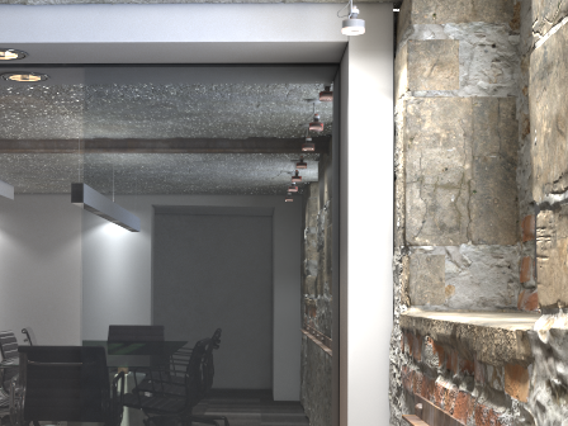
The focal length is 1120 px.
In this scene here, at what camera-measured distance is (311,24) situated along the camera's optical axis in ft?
13.1

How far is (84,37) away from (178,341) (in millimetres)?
1202

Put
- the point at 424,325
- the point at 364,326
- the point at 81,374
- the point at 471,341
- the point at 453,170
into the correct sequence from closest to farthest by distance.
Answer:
the point at 471,341, the point at 424,325, the point at 453,170, the point at 364,326, the point at 81,374

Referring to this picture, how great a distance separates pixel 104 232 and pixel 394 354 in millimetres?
1242

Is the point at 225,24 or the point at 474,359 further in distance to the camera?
the point at 225,24

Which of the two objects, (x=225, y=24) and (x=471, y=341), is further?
(x=225, y=24)

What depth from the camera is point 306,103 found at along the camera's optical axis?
14.3 ft

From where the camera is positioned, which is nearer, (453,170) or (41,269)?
(453,170)

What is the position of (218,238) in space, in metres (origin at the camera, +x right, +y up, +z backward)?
(-0.25, -0.10, -4.32)

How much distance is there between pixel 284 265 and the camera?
4.32 m

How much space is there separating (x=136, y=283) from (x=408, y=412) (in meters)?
1.33

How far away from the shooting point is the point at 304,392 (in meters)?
4.29

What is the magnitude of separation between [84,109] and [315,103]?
89 centimetres

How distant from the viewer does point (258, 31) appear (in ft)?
13.1

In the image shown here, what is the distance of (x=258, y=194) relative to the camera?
4338mm

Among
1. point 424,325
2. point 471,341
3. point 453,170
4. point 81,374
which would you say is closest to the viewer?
point 471,341

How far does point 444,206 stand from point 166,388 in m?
1.34

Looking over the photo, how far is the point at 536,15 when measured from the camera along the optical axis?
2.00 meters

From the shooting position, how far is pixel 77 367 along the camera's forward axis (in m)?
4.30

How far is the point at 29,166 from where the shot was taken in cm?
435

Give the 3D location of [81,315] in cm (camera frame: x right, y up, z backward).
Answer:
(-78, -39, -429)

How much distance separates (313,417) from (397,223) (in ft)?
3.05

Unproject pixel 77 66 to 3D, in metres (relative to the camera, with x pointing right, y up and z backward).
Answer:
(-0.81, 0.57, -4.38)
